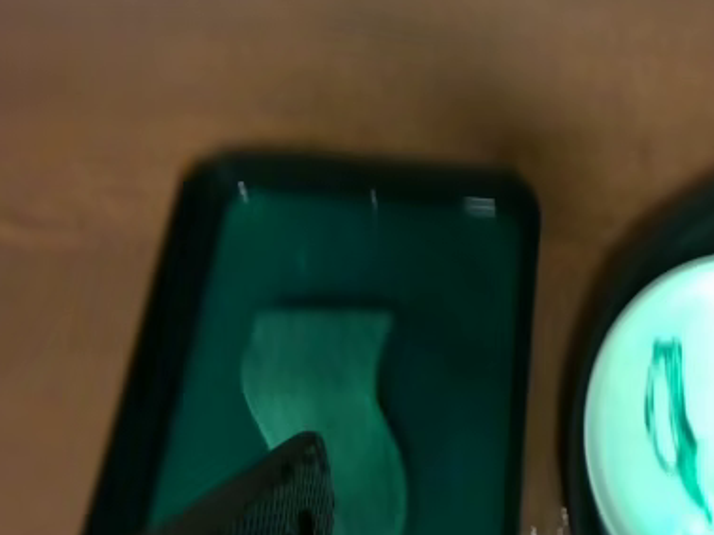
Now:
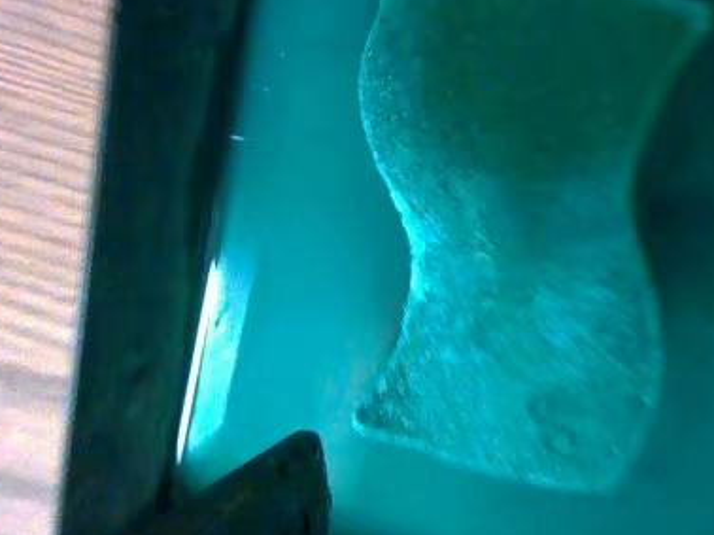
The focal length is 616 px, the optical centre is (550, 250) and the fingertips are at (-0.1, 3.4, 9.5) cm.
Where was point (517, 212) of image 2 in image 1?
[319, 411]
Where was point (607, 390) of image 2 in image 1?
[375, 493]
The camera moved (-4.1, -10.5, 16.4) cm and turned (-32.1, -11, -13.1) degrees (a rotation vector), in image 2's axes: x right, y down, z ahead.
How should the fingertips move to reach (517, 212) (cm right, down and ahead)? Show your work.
Same point in image 1: (319, 411)
Lens distortion: small
Corrected for the turn = (319, 411) rotated by (32.1, 11, 13.1) degrees = (453, 16)
Disparity in y = 16 - 212 = -196 px
Pixels from centre = 16 - 250 = -234 px
Depth = (focal length * move down - pixels from centre * move ahead) / disparity = (616 * (-10.5) - (-234) * 16.4) / (-196) = (-6468 - (-3837.6)) / (-196) = -2630.4 / (-196) = 13.4 cm
Right of the camera = (x - centre x) * depth / focal length = (517 - 550) * 13.4 / 616 = -0.7 cm
Down from the camera = (y - centre y) * depth / focal length = (212 - 250) * 13.4 / 616 = -0.8 cm
From the fingertips = (right, down, depth) - fingertips = (-0.7, -0.8, 13.4) - (-0.1, 3.4, 9.5) = (-0.6, -4.2, 3.9) cm
Would closing now pinch that exact spot? no
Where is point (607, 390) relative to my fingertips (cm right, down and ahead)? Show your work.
Same point in image 1: (375, 493)
Lens distortion: small
Corrected for the turn = (375, 493) rotated by (32.1, 11, 13.1) degrees = (496, 106)
Disparity in y = 106 - 390 = -284 px
Pixels from centre = 106 - 250 = -144 px
Depth = (focal length * move down - pixels from centre * move ahead) / disparity = (616 * (-10.5) - (-144) * 16.4) / (-284) = (-6468 - (-2361.6)) / (-284) = -4106.4 / (-284) = 14.5 cm
Right of the camera = (x - centre x) * depth / focal length = (607 - 550) * 14.5 / 616 = 1.3 cm
Down from the camera = (y - centre y) * depth / focal length = (390 - 250) * 14.5 / 616 = 3.3 cm
From the fingertips = (right, down, depth) - fingertips = (1.3, 3.3, 14.5) - (-0.1, 3.4, 9.5) = (1.4, -0.1, 5.0) cm
Would closing now pinch that exact spot? no
